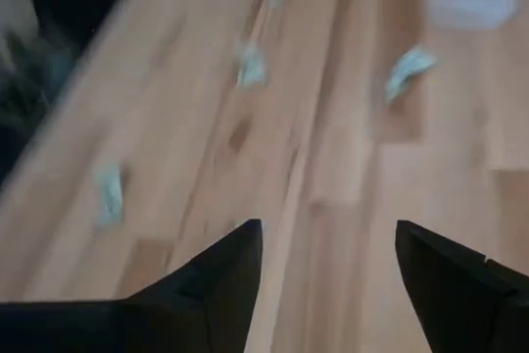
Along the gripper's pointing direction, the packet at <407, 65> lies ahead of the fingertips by 19.5 cm.
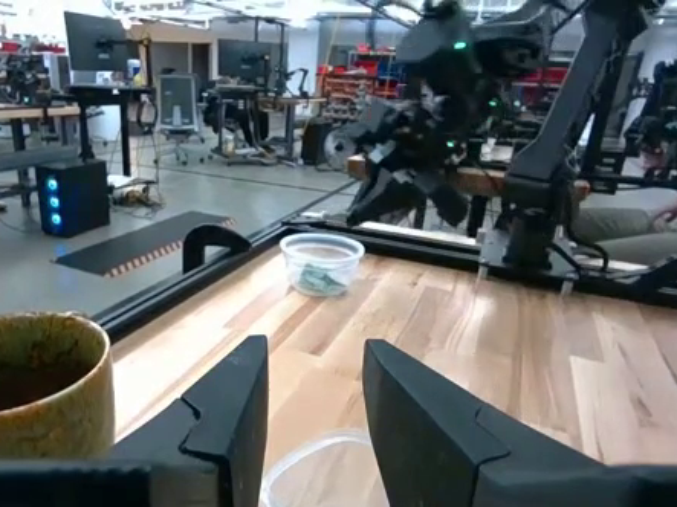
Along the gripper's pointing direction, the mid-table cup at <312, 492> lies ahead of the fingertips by 15.4 cm.
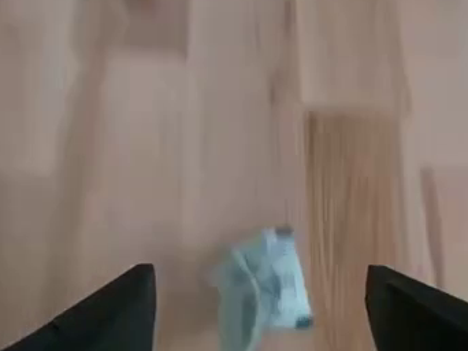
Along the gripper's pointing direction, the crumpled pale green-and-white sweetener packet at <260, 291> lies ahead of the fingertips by 3.4 cm.
